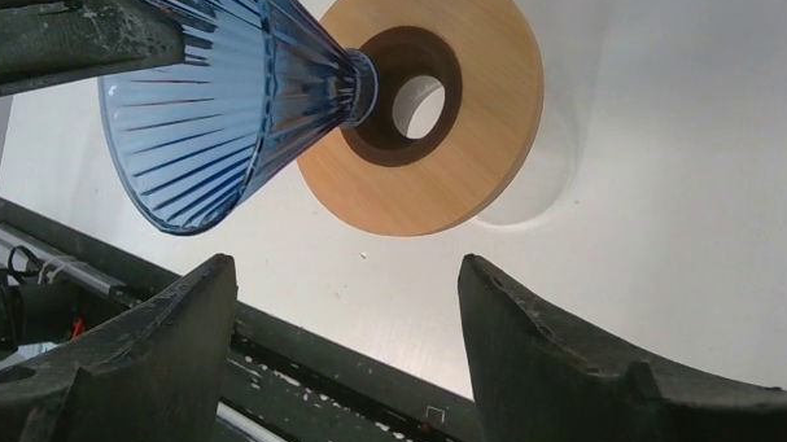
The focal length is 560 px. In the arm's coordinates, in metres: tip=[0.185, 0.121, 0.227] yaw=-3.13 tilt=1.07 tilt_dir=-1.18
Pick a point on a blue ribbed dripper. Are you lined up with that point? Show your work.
Blue ribbed dripper: at (213, 118)
Where the gripper would land, going straight down: (563, 246)
Offset right in the picture ≈ -0.069 m
Offset up in the picture ≈ 0.050 m
Picture right, in the arm's axes = (cos(yaw), sin(yaw)) = (cos(-3.13), sin(-3.13)) = (-1.000, -0.012)
Picture up, in the arm's axes = (-sin(yaw), cos(yaw)) = (0.012, -1.000)
Move = offset right · picture right + offset up · picture up = -0.069 · (-1.000, -0.012) + 0.050 · (0.012, -1.000) = (0.070, -0.049) m
New position = tip + move = (0.185, 0.121) + (0.070, -0.049) = (0.255, 0.072) m
Length of the move = √(0.070² + (-0.049)²) = 0.085 m
Lined up (within 0.02 m)? 0.085 ≥ 0.02, so no
